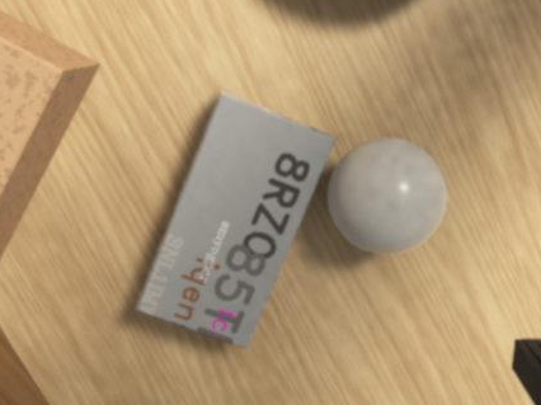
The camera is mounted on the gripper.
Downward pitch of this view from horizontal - 77°
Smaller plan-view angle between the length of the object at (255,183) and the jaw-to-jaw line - 68°
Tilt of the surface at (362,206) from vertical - 54°
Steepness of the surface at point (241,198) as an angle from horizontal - 0°
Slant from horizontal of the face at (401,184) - 22°
